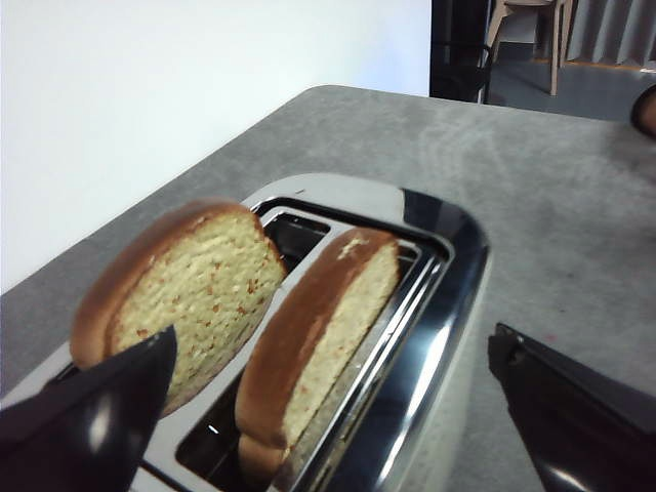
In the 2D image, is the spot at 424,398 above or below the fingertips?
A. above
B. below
B

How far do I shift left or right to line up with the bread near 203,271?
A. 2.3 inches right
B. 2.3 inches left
B

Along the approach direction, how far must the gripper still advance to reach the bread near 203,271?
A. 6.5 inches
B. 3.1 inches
B

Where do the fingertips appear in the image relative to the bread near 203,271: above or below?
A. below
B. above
A

